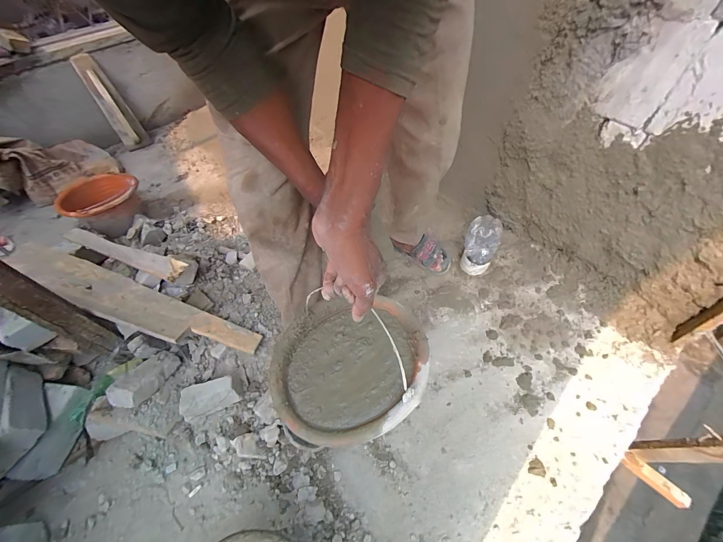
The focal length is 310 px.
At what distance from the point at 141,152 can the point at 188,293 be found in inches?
46.25

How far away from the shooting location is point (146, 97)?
1605 mm

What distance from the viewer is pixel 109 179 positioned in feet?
3.98

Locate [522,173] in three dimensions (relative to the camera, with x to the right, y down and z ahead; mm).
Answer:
(497, -300, 949)

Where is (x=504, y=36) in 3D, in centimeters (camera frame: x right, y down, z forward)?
(35.9, -58.8, 77.2)

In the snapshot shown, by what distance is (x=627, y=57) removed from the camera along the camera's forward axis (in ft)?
2.14

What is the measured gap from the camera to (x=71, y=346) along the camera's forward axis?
2.556 ft

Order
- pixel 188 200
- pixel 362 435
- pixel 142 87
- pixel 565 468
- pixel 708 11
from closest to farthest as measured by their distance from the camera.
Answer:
pixel 362 435
pixel 708 11
pixel 565 468
pixel 188 200
pixel 142 87

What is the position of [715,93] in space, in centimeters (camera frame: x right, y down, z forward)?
(68.0, -34.2, 59.1)

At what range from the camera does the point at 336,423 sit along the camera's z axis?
0.44m

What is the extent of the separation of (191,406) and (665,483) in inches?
61.33

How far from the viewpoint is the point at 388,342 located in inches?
21.19

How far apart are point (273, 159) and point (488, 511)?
819mm

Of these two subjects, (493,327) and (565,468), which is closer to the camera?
(565,468)

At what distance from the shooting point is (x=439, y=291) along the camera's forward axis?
1.01 m

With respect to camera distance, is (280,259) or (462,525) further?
(462,525)

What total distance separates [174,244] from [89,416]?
55.4 cm

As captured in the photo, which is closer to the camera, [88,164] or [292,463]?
[292,463]

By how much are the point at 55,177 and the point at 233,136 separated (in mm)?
1495

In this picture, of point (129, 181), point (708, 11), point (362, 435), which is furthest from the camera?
point (129, 181)

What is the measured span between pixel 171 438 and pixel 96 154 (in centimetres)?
152.8

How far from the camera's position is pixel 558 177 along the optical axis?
891mm

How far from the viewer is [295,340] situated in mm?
526
